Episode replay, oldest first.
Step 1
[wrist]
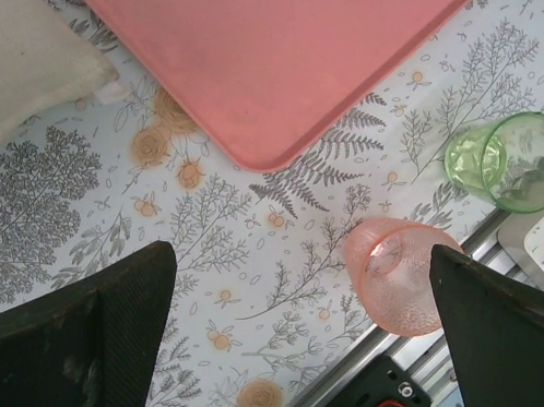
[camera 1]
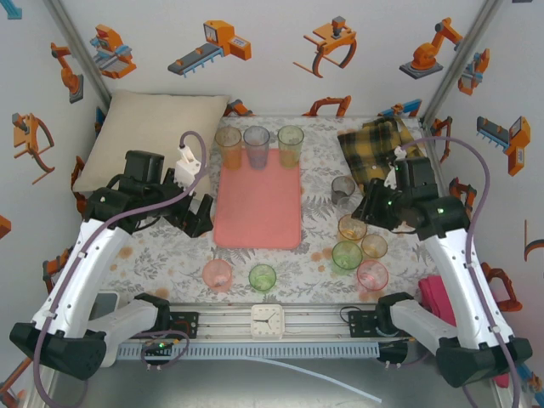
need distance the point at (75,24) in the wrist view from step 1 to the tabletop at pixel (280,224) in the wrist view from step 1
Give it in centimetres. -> 22.7 centimeters.
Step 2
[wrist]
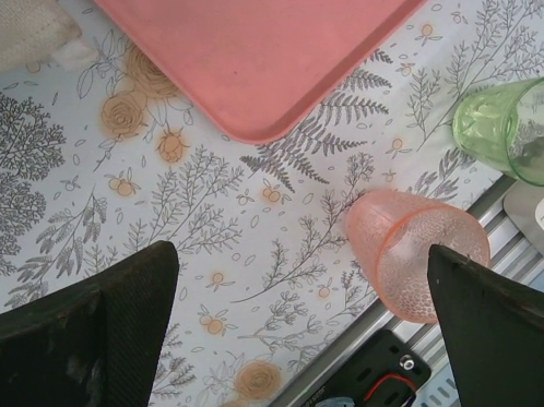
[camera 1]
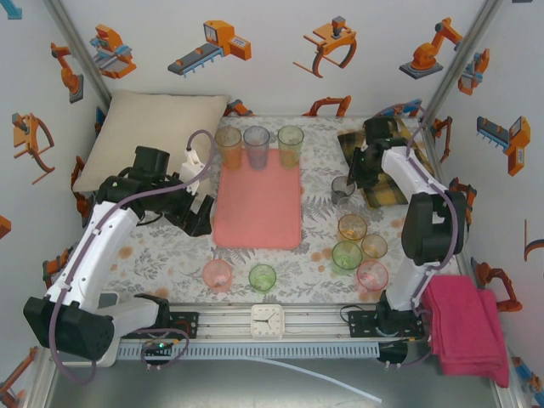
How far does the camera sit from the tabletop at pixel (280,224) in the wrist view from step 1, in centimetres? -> 36.9 centimeters.
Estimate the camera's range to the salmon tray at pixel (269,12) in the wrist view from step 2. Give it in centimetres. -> 29.5 centimeters.
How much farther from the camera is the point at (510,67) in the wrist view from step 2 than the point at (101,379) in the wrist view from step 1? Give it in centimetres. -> 23.5 centimeters.
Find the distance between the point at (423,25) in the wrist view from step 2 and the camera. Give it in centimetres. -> 31.5 centimeters.
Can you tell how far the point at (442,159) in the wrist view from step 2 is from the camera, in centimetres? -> 34.4 centimeters.
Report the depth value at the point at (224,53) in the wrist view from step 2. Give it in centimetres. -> 29.8 centimeters.
